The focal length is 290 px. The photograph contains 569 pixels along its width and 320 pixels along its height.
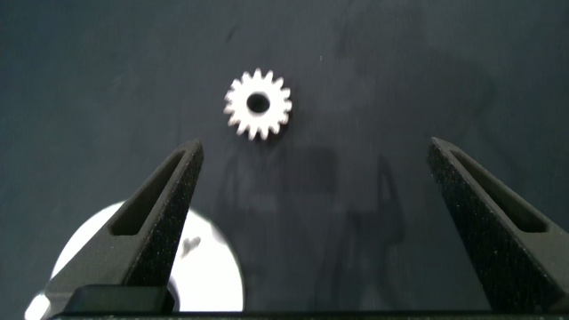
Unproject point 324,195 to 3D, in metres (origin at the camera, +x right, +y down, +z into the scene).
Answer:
(0.025, 0.024, 0.203)

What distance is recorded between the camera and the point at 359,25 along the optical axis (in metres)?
0.202

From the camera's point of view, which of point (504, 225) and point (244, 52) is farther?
point (244, 52)

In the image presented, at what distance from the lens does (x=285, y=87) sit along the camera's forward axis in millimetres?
204

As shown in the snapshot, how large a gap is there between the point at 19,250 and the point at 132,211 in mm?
205

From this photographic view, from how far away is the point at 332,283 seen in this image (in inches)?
7.99

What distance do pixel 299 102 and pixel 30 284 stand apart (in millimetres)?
238

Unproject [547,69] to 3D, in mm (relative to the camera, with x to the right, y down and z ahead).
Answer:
(177, -62, 196)

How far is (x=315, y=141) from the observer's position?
20.3 cm

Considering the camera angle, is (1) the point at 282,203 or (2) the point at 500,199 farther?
(1) the point at 282,203

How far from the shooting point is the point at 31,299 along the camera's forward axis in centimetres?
21.3

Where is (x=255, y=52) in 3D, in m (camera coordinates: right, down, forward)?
(-0.023, -0.077, 0.205)

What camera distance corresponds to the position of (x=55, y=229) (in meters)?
0.211

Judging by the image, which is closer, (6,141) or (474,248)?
(474,248)

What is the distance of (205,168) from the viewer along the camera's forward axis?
207 millimetres

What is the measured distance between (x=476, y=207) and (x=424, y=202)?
4.56 inches

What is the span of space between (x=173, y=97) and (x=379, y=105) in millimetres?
146

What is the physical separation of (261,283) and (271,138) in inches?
4.07

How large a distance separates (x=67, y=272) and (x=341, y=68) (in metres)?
0.186

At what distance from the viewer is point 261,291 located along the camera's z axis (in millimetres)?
205

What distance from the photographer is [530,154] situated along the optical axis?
0.646 feet
